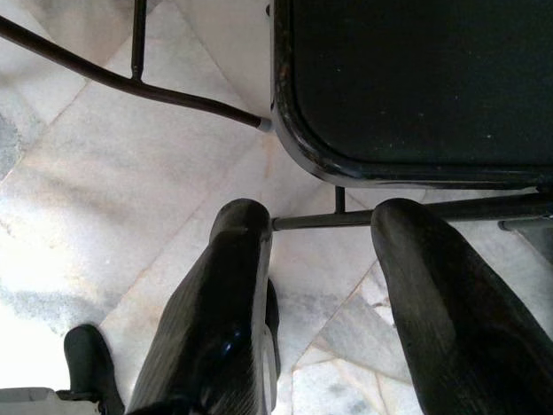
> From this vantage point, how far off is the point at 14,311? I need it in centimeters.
65.1
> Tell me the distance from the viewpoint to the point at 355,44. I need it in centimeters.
26.6
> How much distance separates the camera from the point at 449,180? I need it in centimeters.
26.7
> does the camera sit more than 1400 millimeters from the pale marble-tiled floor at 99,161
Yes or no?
no
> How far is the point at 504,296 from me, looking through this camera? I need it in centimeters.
6.2
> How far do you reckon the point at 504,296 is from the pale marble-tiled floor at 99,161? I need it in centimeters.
71.1
